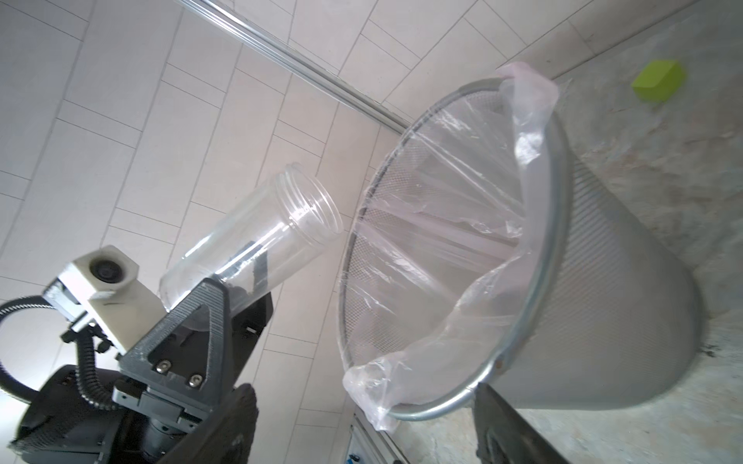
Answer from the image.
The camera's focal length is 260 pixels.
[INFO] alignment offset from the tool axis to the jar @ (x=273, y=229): 6.2 centimeters to the left and 1.6 centimeters up
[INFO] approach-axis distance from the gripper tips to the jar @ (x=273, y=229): 10.6 centimeters
